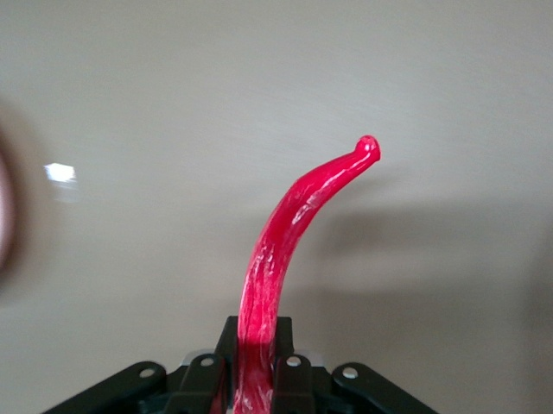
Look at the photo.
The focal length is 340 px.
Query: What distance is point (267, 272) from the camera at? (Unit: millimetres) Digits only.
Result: 131
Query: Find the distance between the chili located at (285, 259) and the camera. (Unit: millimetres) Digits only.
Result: 133
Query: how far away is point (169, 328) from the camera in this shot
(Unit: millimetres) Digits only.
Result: 264
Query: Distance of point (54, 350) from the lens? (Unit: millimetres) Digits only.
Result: 288
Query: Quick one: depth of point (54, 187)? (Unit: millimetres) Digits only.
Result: 274
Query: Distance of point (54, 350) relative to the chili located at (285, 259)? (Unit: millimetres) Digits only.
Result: 272
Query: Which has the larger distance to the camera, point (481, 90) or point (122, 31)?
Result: point (122, 31)
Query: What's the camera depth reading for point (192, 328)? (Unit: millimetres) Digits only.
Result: 260
